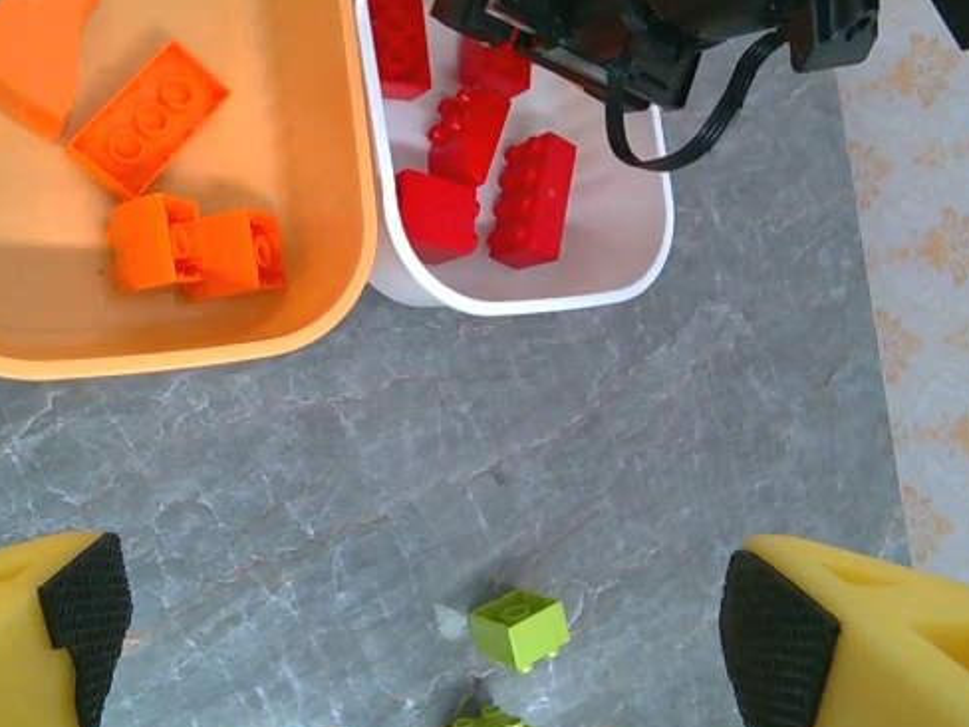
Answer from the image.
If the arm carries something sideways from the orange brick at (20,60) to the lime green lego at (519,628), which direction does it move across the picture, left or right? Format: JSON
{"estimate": "right"}
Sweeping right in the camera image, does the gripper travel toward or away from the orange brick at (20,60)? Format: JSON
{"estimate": "away from"}
